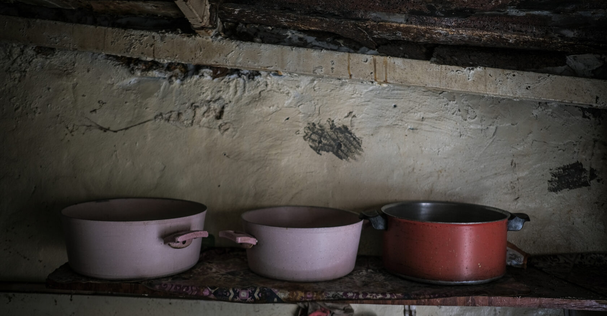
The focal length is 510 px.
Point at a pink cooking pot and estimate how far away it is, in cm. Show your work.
Location: (133, 237)
Opposite edges: (66, 241), (207, 233)
Size in the image = √((207 - 66)² + (241 - 233)²) = 141 px
Physical size ≈ 27.0 cm
Depth = focal length × physical size / size in the image = 510 × 27.0 / 141 = 97.7 cm
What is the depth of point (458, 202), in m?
1.20
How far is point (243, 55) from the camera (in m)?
1.09
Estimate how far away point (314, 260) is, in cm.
98.4
